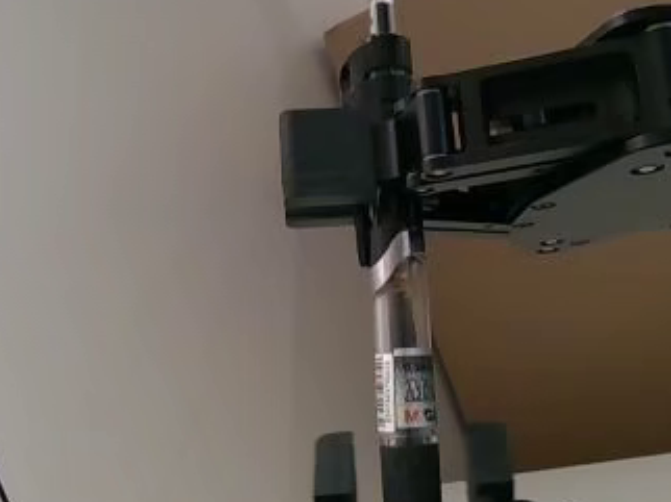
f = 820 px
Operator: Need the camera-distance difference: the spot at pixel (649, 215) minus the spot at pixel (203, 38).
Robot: approximately -60.8 cm
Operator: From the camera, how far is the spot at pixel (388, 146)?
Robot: approximately 16.1 cm
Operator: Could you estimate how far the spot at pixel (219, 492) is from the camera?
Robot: approximately 67.5 cm
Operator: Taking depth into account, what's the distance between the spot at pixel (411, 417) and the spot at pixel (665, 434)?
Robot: approximately 76.4 cm
